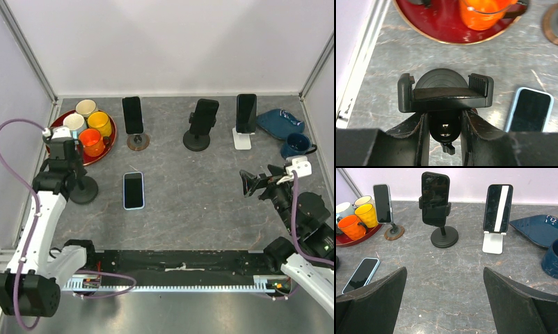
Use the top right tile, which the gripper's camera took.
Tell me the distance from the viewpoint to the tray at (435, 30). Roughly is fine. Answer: around 31 centimetres
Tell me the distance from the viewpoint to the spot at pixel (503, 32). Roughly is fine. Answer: around 31 centimetres
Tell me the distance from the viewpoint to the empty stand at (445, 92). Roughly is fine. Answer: around 12 centimetres
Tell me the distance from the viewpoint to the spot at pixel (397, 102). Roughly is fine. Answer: around 32 centimetres
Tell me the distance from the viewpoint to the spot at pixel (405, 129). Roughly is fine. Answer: around 8 centimetres
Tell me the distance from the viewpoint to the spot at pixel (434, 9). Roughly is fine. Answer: around 31 centimetres
